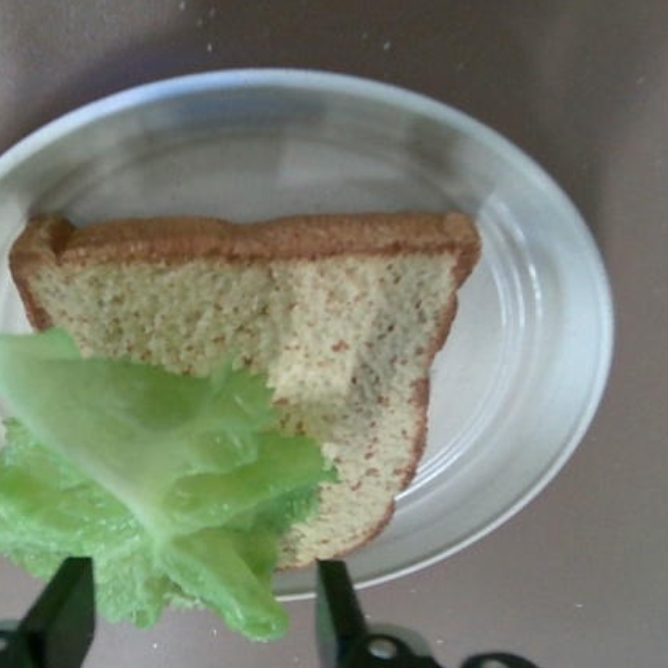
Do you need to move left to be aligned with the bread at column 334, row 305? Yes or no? no
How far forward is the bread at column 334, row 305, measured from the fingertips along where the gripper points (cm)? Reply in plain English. Something like 0.7 cm.
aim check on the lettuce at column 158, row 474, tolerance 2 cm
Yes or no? no
